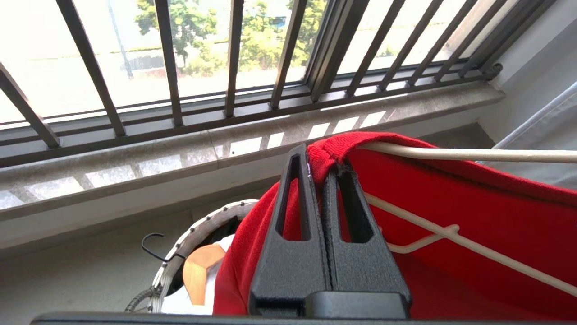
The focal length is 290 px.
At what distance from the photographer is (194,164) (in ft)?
2.385

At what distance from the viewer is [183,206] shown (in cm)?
90.7

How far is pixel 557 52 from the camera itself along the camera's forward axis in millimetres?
1020

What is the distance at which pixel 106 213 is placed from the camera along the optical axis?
0.750 meters

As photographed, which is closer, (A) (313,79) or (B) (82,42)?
(B) (82,42)

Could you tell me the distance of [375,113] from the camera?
38.64 inches

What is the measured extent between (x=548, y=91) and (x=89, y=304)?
1653 millimetres

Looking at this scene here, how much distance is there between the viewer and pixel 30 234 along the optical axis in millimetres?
695

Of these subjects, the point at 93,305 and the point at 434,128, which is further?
the point at 434,128

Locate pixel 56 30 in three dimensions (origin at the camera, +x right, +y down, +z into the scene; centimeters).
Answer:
(-39.2, -22.5, 48.8)

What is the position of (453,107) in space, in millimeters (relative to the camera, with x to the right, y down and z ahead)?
(620, -215, 1106)

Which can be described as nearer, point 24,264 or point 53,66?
point 53,66

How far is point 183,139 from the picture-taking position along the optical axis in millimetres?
747

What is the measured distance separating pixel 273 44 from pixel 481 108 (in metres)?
1.028

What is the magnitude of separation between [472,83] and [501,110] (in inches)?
7.50

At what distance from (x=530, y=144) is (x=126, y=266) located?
108.1cm

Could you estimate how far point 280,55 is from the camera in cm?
74.6
